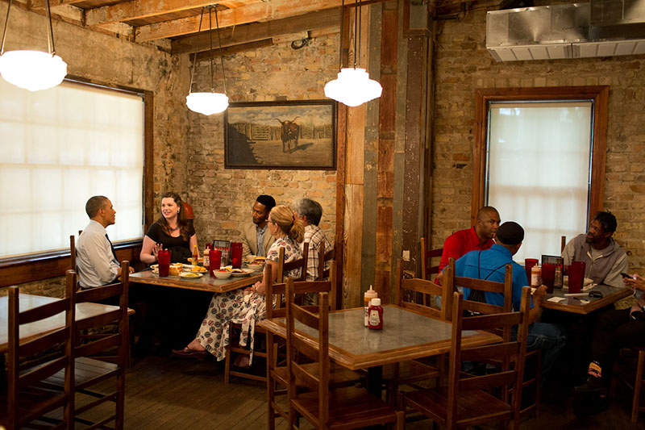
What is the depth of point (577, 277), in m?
4.09
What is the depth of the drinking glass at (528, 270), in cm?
447.3
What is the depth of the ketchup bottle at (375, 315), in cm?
291.2
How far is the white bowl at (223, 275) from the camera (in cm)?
437.5
